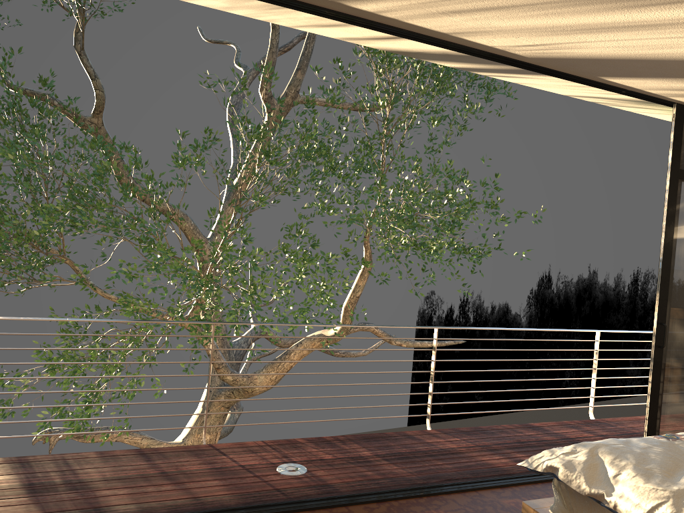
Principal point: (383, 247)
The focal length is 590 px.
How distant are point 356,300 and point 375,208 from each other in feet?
6.80

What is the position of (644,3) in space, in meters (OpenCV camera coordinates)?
(0.92, -0.86, 2.08)

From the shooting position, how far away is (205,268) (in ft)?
38.3

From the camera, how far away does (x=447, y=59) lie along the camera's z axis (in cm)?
380

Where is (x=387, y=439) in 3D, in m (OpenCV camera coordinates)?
(0.02, 1.34, 4.12)

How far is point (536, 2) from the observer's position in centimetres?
226

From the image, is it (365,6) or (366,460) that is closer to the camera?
(365,6)

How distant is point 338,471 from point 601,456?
161cm

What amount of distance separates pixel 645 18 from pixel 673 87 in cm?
140

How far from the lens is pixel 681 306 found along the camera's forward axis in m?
4.08

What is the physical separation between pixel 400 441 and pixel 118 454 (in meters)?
1.79

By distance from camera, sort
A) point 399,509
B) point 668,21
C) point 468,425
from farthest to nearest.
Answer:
1. point 468,425
2. point 399,509
3. point 668,21

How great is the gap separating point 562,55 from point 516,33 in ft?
1.43

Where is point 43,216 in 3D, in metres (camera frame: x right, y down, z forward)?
(-3.49, -0.32, 6.07)

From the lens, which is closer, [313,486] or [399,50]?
[313,486]

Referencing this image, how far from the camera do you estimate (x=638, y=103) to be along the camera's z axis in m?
4.27

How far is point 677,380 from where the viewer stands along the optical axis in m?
4.10

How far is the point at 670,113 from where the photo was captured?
4.51 m

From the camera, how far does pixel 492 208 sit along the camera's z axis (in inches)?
262

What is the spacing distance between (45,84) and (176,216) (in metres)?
3.99

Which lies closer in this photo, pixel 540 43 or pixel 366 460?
pixel 540 43

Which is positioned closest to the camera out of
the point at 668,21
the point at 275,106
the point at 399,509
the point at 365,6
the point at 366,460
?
the point at 668,21

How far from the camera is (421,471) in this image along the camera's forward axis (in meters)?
3.59
